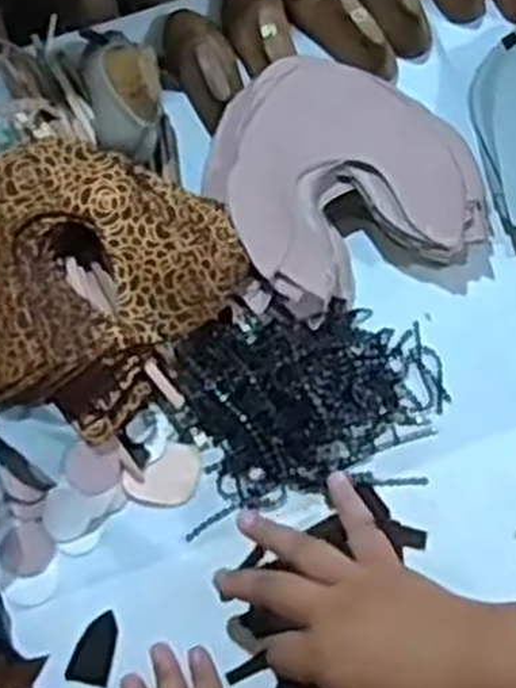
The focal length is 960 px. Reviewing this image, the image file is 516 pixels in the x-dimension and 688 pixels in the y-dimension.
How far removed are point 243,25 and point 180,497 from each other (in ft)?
1.25

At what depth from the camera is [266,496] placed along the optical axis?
65.1cm

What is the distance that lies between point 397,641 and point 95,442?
259 mm

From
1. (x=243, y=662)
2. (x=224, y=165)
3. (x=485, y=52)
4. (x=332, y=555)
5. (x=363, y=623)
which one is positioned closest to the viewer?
(x=363, y=623)

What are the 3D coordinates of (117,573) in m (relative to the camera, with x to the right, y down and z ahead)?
(-0.089, 0.148, 0.644)

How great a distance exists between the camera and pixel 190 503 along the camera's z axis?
66.0 cm

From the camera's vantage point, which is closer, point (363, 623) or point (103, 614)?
point (363, 623)

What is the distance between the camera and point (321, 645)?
511mm

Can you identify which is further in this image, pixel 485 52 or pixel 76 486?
pixel 485 52

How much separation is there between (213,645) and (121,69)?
1.345 ft

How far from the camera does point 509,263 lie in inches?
27.51

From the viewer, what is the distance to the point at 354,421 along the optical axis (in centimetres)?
65.2

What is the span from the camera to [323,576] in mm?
544

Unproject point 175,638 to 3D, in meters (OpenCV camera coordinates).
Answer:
(-0.049, 0.182, 0.616)

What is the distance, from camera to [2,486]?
2.188 ft

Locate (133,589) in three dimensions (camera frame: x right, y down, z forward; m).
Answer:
(-0.078, 0.157, 0.638)

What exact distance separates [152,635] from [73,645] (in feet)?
0.17

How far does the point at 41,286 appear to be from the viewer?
646 mm

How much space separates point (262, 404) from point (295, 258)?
0.339 feet

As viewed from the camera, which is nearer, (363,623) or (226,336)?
(363,623)

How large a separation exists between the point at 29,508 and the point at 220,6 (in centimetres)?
44.7

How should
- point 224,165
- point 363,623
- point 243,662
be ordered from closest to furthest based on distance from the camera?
point 363,623, point 243,662, point 224,165

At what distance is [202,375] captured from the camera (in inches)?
26.00
